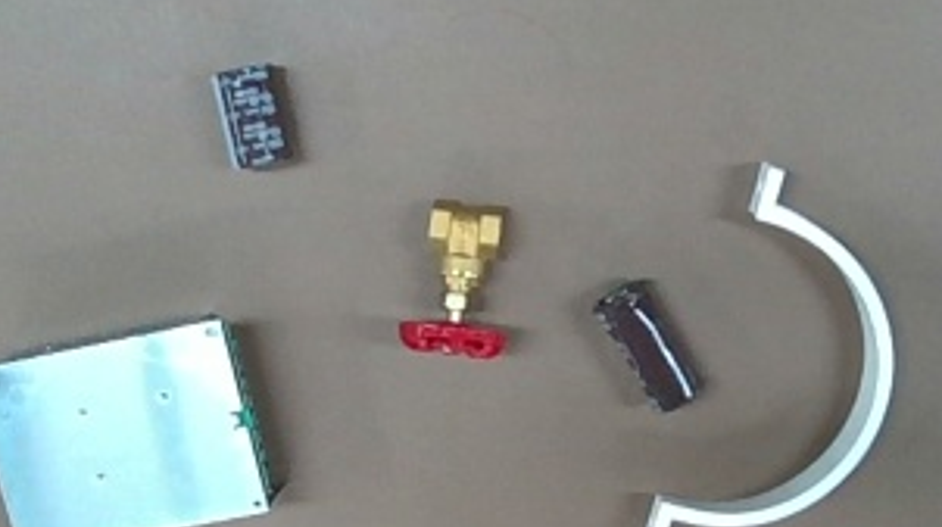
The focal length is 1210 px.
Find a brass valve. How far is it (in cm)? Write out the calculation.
Pixel: (466, 232)
Opposite edges: (452, 318), (469, 207)
Apparent size = sqrt((469 - 452)**2 + (318 - 207)**2) = 112 px
Actual size ~ 5.4 cm
Depth = focal length * actual size / apparent size = 1210 * 5.4 / 112 = 58.3 cm
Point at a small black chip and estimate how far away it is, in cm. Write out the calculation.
Pixel: (251, 91)
Opposite edges: (244, 66), (268, 166)
Apparent size = sqrt((268 - 244)**2 + (166 - 66)**2) = 103 px
Actual size ~ 4.8 cm
Depth = focal length * actual size / apparent size = 1210 * 4.8 / 103 = 56.4 cm
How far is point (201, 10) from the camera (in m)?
0.586
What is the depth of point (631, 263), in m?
0.602
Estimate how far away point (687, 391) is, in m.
0.587
